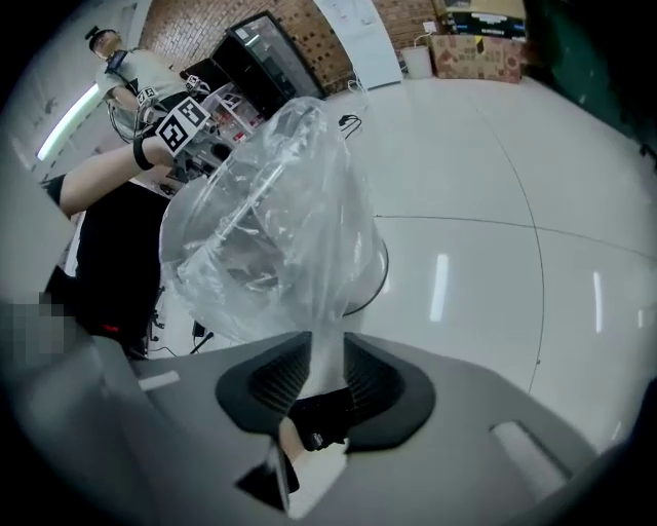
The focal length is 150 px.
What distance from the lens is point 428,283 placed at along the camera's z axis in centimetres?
28.0

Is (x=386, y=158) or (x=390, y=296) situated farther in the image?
(x=386, y=158)

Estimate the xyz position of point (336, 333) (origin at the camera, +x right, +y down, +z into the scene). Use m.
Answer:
(0.019, 0.174, 0.333)

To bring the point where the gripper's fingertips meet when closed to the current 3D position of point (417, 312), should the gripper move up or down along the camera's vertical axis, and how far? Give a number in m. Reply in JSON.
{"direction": "down", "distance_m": 0.056}

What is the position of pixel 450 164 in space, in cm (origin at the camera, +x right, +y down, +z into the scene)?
(35.2, -26.7, 33.6)

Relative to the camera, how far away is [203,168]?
234mm

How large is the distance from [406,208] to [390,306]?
0.810ft

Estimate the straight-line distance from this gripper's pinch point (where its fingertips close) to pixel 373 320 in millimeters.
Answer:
239

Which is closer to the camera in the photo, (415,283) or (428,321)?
(428,321)

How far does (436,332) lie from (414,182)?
378mm

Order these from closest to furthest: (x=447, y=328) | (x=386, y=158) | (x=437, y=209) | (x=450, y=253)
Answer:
(x=447, y=328) → (x=450, y=253) → (x=437, y=209) → (x=386, y=158)

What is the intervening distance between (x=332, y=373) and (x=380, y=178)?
21.53 inches

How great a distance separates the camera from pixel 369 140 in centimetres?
53.8

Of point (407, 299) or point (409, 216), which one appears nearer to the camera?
point (407, 299)

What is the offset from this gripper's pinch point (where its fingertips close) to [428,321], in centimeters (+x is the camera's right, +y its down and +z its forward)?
(20.1, 6.9, 14.8)

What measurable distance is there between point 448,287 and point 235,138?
222.8cm

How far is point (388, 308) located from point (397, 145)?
1.792 feet

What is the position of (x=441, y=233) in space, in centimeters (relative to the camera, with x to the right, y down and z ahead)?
(25.4, -5.4, 29.7)

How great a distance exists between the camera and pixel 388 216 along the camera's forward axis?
0.377m

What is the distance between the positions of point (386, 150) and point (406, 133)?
5.14 inches

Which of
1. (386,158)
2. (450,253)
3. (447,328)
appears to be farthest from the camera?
(386,158)

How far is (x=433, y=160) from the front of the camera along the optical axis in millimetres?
366

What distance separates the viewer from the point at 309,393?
300mm

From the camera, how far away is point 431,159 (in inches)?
14.59

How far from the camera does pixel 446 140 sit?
0.367m

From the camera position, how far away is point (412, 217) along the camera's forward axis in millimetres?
346
